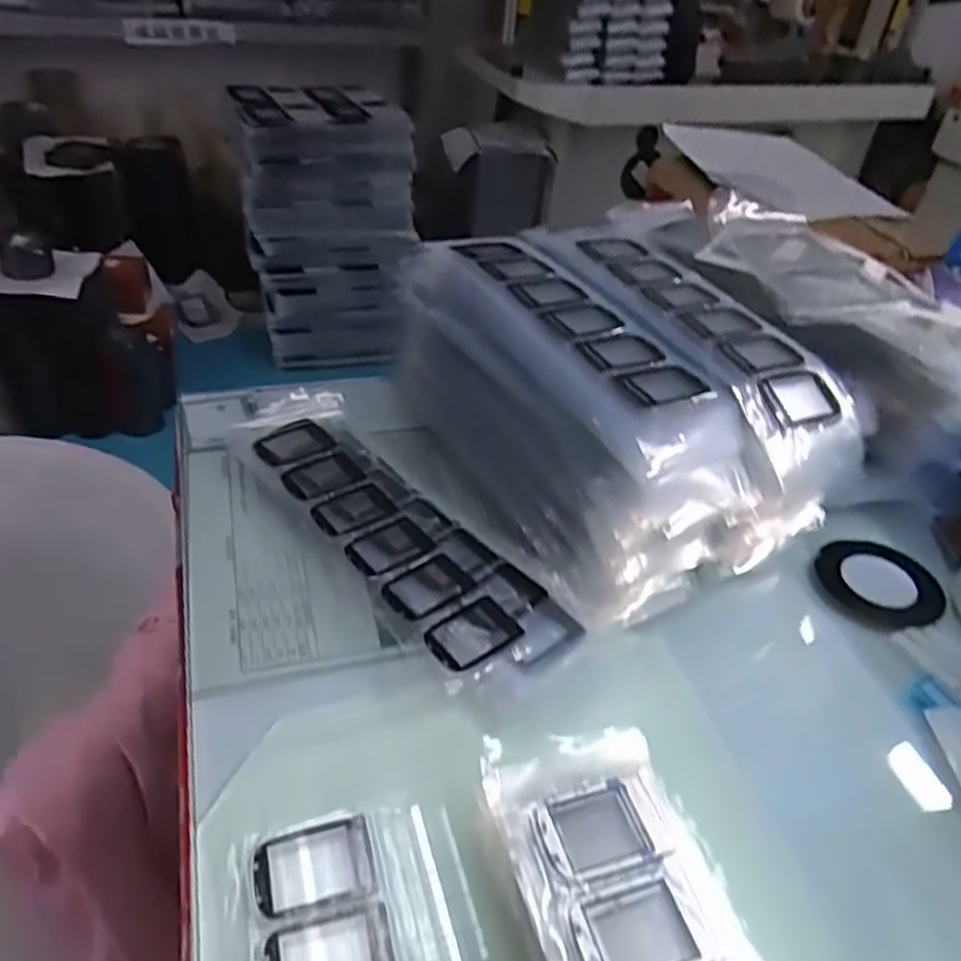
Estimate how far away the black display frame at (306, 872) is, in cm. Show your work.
Opposite edges: (253, 883), (370, 853)
True size ≈ 5.3 cm
Size in pixels = √((370 − 253)² + (883 − 853)²) = 121 px
Focal length ≈ 760 px
Distance from the camera = focal length × true size / size in pixels = 760 × 5.3 / 121 = 33.3 cm
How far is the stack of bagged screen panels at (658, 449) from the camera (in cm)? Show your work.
Opposite edges: (400, 397), (852, 397)
True size ≈ 32.3 cm
Size in pixels = 852 − 400 = 452 px
Distance from the camera = focal length × true size / size in pixels = 760 × 32.3 / 452 = 54.3 cm
